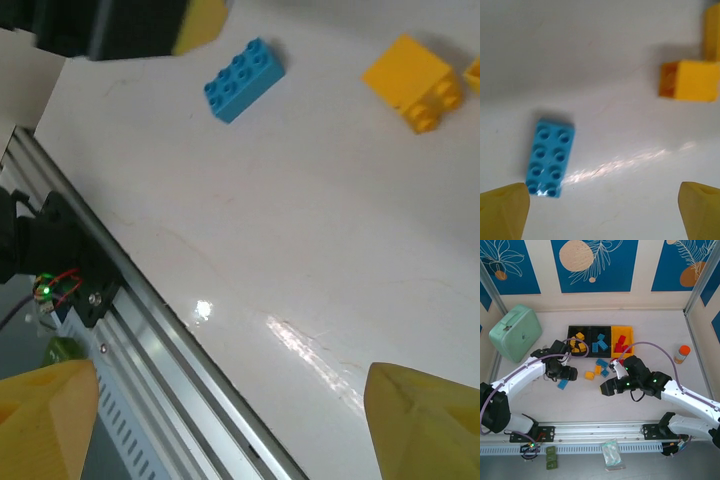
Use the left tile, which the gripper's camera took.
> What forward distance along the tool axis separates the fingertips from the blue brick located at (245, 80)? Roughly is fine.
26 centimeters
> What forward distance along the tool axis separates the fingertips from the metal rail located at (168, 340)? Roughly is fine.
20 centimeters
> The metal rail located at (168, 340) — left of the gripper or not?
Yep
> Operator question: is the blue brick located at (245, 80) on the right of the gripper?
Yep
